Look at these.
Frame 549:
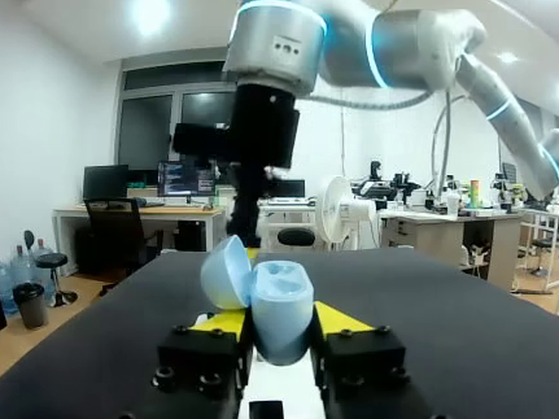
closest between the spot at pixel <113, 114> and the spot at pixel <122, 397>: the spot at pixel <122, 397>
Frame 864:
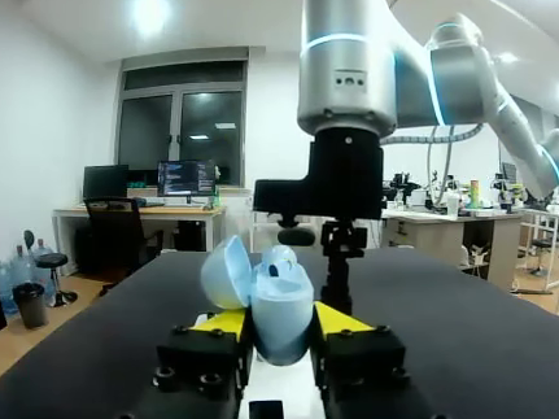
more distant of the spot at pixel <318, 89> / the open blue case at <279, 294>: the spot at pixel <318, 89>
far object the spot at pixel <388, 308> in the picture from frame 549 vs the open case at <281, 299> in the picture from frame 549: the spot at pixel <388, 308> in the picture from frame 549
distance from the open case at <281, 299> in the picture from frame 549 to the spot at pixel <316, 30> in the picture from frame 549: 24cm
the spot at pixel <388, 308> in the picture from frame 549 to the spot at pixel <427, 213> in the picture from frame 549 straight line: 145cm
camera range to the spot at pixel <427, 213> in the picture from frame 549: 156cm
